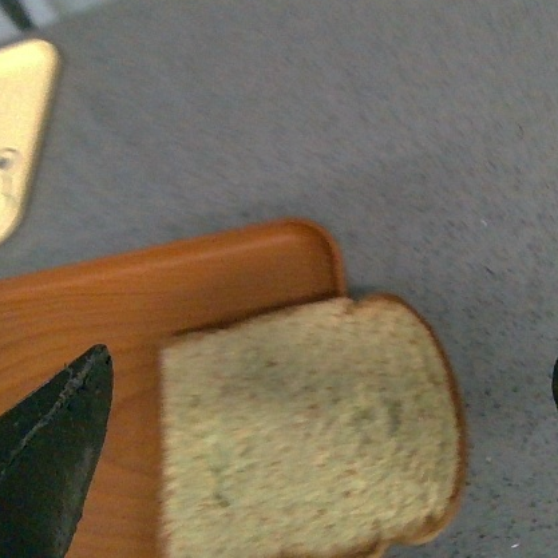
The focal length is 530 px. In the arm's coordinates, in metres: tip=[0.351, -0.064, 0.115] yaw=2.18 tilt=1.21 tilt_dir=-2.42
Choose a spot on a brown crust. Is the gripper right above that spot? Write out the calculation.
Brown crust: at (415, 537)
Spot straight below the gripper: (411, 518)
Gap right in the picture ≈ 0.000 m
Gap up in the picture ≈ -0.006 m
Picture right, in the arm's axes = (cos(yaw), sin(yaw)) = (cos(2.18), sin(2.18)) = (-0.572, 0.820)
Picture up, in the arm's axes = (-sin(yaw), cos(yaw)) = (-0.820, -0.572)
Move = gap right * picture right + gap up * picture up = 0.000 * (-0.572, 0.820) + (-0.006) * (-0.820, -0.572) = (0.005, 0.003) m
Target = tip + move = (0.351, -0.064) + (0.005, 0.003) = (0.356, -0.061) m
Length of the move = sqrt(0.005^2 + 0.003^2) = 0.006 m
Lined up (within 0.02 m)? 0.006 < 0.02, so yes
